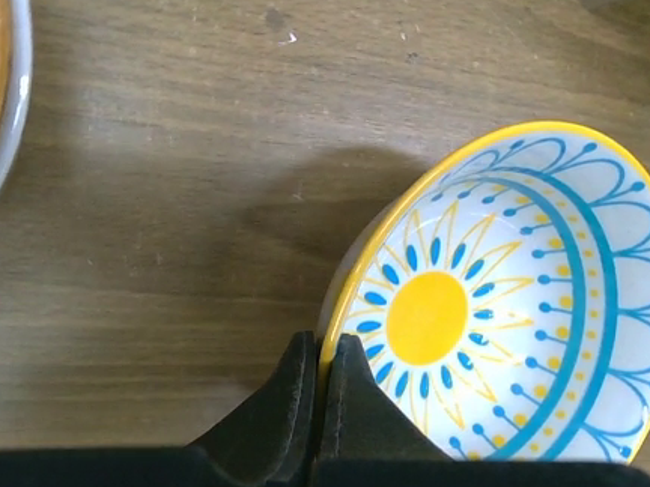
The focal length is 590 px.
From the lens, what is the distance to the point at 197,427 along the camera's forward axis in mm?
178

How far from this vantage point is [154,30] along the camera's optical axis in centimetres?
16.4

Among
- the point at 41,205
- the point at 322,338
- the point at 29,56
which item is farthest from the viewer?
the point at 41,205

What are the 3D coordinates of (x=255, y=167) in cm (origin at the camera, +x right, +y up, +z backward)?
(-2.0, 2.2, -17.7)

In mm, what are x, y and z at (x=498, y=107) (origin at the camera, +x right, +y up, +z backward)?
(60, 47, -202)

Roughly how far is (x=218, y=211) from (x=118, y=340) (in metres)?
0.047

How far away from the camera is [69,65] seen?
158mm

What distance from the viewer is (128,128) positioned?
6.47 inches

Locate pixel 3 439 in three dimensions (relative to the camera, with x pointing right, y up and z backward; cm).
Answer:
(-8.8, -5.4, -16.1)

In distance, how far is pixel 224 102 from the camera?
17.2 cm

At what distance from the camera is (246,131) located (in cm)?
17.5

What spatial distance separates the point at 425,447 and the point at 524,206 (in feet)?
0.386

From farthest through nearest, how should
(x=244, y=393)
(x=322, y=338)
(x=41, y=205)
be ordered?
(x=244, y=393) > (x=41, y=205) > (x=322, y=338)

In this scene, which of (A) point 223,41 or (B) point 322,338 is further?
(A) point 223,41

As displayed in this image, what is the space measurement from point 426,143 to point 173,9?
3.37 inches

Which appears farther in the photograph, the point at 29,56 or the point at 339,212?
the point at 339,212

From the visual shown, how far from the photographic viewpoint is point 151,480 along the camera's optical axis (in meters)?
0.033

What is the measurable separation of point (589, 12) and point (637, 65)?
0.097 ft

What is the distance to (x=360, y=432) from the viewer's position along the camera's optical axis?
84 mm

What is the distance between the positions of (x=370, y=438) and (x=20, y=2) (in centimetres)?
8.5

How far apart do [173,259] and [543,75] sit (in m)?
0.141

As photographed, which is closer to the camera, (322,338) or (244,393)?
(322,338)

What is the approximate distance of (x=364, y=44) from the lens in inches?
7.24
